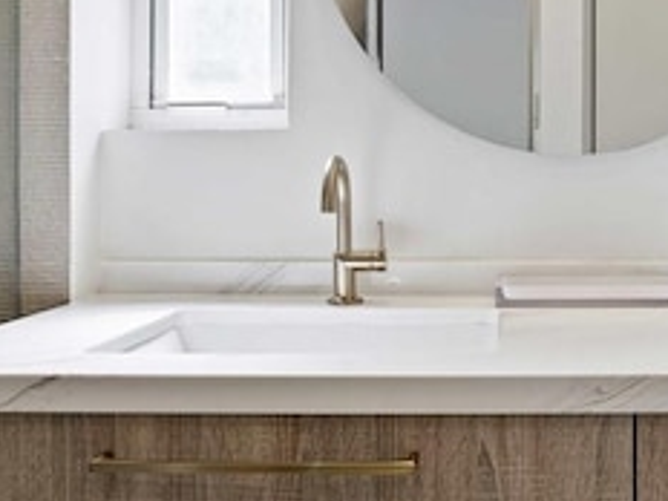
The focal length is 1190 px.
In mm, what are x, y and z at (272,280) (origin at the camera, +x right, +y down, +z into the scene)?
(-89, 44, 1830)

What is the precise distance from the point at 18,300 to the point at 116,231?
21 cm

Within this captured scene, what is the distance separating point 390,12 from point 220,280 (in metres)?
0.48

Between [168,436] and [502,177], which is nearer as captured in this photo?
[168,436]

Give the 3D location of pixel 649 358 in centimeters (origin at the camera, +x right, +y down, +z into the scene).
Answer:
(31, 11, 116)

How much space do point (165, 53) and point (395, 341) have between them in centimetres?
67

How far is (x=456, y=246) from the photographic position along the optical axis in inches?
71.0

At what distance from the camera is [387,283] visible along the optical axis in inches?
70.6

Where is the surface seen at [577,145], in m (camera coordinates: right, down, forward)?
(0.37, -0.16, 1.76)

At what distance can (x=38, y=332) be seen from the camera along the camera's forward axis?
4.74 ft

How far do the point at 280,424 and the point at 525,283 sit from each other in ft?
2.14

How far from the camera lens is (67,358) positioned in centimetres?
124

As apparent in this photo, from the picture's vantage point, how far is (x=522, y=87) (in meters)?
1.78

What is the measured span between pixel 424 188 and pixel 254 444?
761 millimetres

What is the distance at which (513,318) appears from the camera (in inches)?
61.5

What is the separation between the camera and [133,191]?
1.87m

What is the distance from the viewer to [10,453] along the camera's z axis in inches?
46.0

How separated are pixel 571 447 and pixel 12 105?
0.98 meters

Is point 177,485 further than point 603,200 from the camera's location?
No

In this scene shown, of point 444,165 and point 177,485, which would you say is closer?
point 177,485

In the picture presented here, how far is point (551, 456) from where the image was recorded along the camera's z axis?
3.60ft
